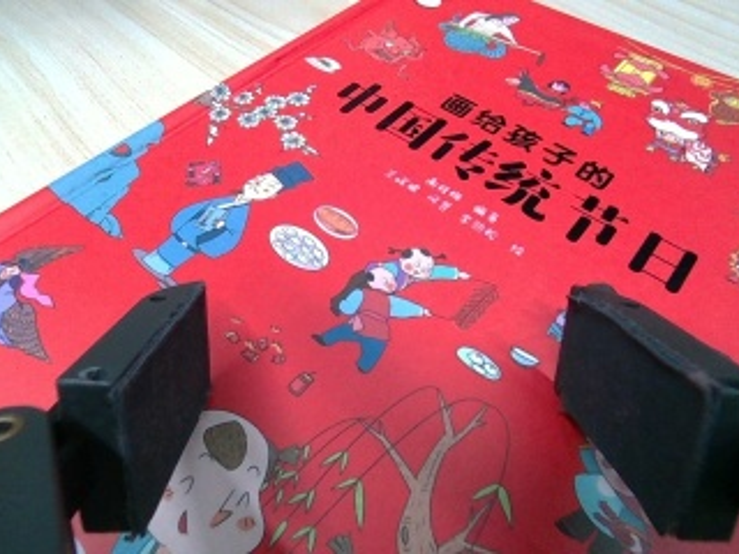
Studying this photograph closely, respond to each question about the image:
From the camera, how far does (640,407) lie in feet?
0.234

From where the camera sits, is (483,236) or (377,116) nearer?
(483,236)

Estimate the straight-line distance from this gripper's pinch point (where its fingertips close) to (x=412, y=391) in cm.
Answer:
2.1

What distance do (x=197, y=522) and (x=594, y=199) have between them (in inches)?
4.78

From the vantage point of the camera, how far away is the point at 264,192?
132mm

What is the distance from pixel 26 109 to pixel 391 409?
0.158m

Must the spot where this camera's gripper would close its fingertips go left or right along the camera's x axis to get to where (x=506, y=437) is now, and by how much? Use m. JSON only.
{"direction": "right", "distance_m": 0.026}

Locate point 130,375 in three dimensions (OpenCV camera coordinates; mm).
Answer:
(-29, 12, 58)

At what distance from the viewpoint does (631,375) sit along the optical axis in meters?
0.073

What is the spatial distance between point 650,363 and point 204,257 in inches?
3.66

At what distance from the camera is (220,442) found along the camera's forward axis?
95mm

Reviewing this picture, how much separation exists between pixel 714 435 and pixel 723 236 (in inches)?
3.64

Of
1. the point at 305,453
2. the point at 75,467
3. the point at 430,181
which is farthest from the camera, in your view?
the point at 430,181

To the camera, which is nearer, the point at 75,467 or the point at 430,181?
the point at 75,467

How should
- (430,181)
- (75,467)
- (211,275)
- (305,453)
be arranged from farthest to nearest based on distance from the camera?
(430,181), (211,275), (305,453), (75,467)

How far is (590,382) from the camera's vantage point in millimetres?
83

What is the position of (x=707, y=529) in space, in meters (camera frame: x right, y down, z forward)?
(0.042, 0.031, 0.065)

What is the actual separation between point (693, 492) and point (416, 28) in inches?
6.53

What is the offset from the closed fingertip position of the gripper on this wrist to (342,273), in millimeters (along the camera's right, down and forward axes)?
(-7, -7, 6)

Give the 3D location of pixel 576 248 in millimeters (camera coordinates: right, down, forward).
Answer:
(51, -7, 128)

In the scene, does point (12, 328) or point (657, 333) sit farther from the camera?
point (12, 328)

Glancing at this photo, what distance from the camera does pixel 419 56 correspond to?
0.560 ft

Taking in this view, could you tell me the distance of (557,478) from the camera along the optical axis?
96 mm

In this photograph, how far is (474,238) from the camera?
0.417ft

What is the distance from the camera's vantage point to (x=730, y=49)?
0.203m

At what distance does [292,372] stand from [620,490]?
66 millimetres

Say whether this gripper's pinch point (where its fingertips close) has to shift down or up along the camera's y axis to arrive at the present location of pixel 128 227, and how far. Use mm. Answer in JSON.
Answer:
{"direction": "up", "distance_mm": 19}
